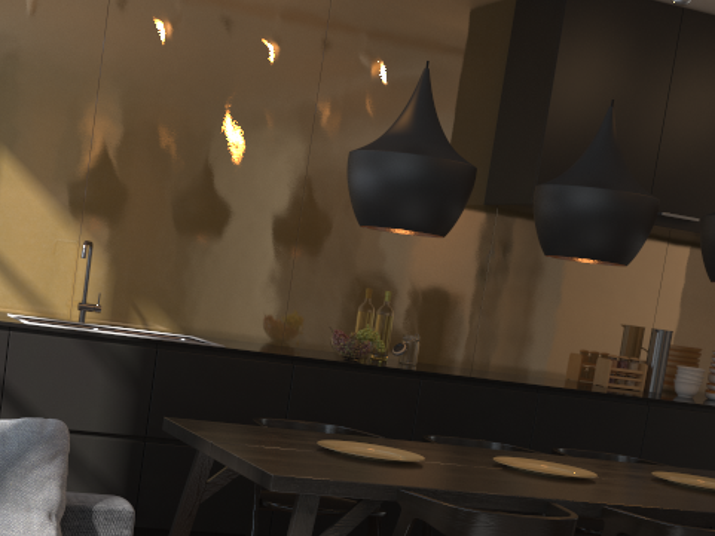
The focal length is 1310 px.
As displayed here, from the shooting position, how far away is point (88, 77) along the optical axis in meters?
6.06

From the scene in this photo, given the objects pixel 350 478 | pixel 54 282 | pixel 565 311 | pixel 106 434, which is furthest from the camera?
pixel 565 311

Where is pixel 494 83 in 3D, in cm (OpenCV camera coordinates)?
(68, -92, 692)

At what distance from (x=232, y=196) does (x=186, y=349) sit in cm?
104

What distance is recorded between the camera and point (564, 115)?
21.4 ft

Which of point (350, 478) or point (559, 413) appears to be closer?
point (350, 478)

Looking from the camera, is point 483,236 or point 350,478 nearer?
point 350,478

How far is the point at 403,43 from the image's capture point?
6.70 meters

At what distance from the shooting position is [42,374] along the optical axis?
532 cm

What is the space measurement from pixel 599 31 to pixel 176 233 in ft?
7.34

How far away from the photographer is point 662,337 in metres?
7.21

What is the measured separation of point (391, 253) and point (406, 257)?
0.29 ft

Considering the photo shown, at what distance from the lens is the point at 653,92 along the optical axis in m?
6.74

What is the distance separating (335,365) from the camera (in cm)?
588

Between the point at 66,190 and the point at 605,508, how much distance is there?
3124 mm

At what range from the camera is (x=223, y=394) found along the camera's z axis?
5648 mm

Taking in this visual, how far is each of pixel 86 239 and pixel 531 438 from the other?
7.53 feet

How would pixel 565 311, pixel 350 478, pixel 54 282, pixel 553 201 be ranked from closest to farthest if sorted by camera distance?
pixel 350 478, pixel 553 201, pixel 54 282, pixel 565 311

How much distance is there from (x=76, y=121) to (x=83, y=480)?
169 cm

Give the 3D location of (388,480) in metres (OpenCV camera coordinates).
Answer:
(0.09, 0.61, 3.77)

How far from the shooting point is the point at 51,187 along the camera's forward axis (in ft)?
19.7

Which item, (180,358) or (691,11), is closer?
(180,358)

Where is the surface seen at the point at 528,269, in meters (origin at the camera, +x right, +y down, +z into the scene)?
(0.89, 0.02, 7.05)
